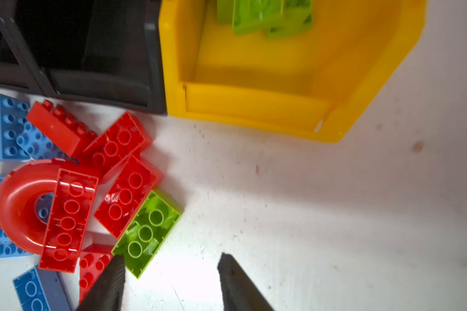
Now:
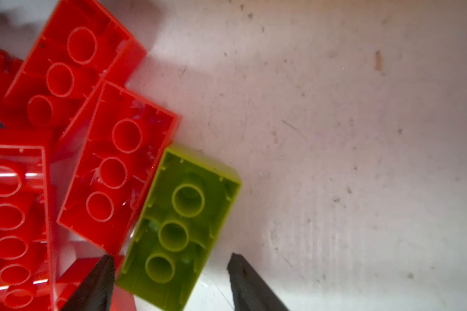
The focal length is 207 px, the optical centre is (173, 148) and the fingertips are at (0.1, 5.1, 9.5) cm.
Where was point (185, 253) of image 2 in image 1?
[148, 244]
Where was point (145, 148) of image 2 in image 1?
[142, 188]
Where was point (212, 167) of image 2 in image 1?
[170, 204]
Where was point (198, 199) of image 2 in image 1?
[160, 218]
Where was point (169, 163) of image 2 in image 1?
[151, 197]
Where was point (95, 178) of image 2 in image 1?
[116, 197]
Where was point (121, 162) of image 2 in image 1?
[130, 192]
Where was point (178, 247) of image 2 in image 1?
[146, 240]
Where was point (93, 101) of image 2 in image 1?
[124, 161]
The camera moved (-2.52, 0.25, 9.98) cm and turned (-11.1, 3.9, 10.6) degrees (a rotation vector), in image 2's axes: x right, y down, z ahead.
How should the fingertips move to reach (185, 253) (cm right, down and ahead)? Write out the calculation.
In image 1: (148, 244)
Lens distortion: small, but non-square pixels can throw off triangulation
Depth ~ 9.5 cm
Right of the camera ~ 0.6 cm
Down from the camera ~ 4.5 cm
From the fingertips = (right, down, depth) - fingertips = (0.6, 4.5, 9.5) - (0.1, 5.1, 9.5) = (0.5, -0.6, 0.0) cm
Is that point where the fingertips would close? yes
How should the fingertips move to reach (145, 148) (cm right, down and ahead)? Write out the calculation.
In image 1: (142, 188)
Lens distortion: small, but non-square pixels can throw off triangulation
Depth ~ 9.6 cm
Right of the camera = (x - centre x) * depth / focal length = (145 - 173) * 9.6 / 207 = -1.3 cm
Down from the camera = (y - centre y) * depth / focal length = (148 - 148) * 9.6 / 207 = 0.0 cm
From the fingertips = (right, down, depth) - fingertips = (-1.3, 0.0, 9.6) - (0.1, 5.1, 9.5) = (-1.4, -5.1, 0.1) cm
Is that point where the fingertips would close? no
